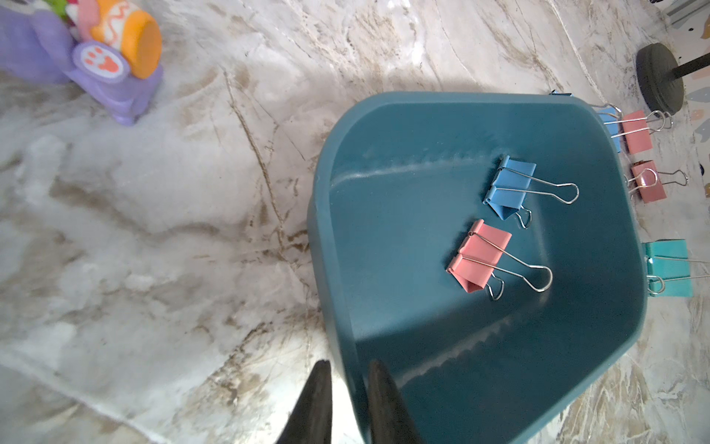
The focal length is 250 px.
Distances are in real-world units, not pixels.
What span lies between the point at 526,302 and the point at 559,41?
304 millimetres

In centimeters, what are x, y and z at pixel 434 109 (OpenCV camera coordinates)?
(4.2, -5.7, 12.6)

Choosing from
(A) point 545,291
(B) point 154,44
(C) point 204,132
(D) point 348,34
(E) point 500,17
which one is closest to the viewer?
(B) point 154,44

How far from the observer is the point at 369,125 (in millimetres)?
119

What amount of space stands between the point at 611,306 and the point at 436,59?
0.234 meters

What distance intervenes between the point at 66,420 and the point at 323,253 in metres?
0.130

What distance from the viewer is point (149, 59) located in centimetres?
10.6

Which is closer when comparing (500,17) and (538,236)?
(538,236)

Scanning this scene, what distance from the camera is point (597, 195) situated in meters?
0.199

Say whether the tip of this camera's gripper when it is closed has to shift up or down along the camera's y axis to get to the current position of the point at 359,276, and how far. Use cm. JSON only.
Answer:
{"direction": "up", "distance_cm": 2.1}

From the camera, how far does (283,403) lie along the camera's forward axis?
139 mm

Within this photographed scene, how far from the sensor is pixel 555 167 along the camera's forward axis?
8.43 inches

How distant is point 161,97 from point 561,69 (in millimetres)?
408

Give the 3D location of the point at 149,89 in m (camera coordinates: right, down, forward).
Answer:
(-0.090, -0.059, 0.112)

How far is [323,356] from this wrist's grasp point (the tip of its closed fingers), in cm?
6.2

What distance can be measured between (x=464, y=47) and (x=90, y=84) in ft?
0.889

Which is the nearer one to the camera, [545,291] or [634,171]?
[545,291]

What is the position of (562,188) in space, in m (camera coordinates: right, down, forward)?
(0.183, -0.033, 0.216)

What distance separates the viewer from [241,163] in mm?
145

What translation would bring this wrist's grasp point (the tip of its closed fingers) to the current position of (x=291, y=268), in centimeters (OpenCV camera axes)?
(-3.6, -2.8, 5.4)

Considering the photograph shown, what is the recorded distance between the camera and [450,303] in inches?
7.39

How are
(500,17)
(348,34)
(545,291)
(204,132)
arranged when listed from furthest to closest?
(500,17)
(545,291)
(348,34)
(204,132)

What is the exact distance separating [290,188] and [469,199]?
5.73 inches

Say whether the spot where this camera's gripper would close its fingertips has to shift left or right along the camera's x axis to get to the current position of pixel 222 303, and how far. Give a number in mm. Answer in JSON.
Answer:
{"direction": "left", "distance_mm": 69}

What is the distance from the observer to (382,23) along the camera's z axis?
199 millimetres

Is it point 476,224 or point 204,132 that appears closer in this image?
point 204,132

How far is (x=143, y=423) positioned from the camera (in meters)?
0.115
